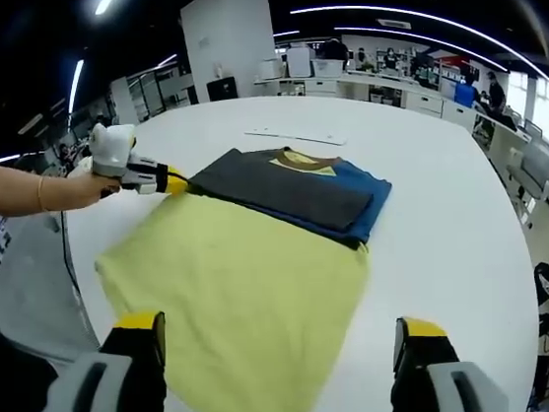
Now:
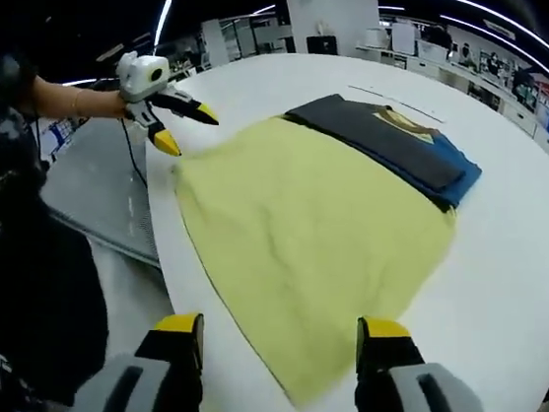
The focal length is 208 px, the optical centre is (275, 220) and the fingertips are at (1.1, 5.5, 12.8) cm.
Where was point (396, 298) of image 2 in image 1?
[322, 354]
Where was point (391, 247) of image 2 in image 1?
[305, 308]
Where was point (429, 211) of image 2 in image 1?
[338, 254]
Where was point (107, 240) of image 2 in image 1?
[65, 359]
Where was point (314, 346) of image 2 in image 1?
out of view
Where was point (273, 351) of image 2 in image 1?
out of view
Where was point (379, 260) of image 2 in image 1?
[297, 323]
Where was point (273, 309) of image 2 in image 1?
[215, 392]
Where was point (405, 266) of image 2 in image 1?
[323, 322]
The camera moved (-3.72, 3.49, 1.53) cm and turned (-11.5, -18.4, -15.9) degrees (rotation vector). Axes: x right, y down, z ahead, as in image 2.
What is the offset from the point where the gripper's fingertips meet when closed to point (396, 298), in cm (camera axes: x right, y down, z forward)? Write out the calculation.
Match in image 1: (322, 354)
Lens distortion: too large to triangulate
Depth ~ 14.0 cm
Right of the camera ~ 9.8 cm
Down from the camera ~ 6.3 cm
Offset = (right, down, depth) - fingertips = (9.8, 6.3, 14.0) - (1.1, 5.5, 12.8) = (8.7, 0.8, 1.2) cm
Would closing now pinch that exact spot? no
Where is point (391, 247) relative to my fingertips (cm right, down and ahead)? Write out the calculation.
Match in image 1: (305, 308)
Lens distortion: too large to triangulate
Depth ~ 16.7 cm
Right of the camera ~ 10.6 cm
Down from the camera ~ 2.5 cm
Offset = (right, down, depth) - fingertips = (10.6, 2.5, 16.7) - (1.1, 5.5, 12.8) = (9.5, -3.0, 3.9) cm
Would closing now pinch that exact spot? no
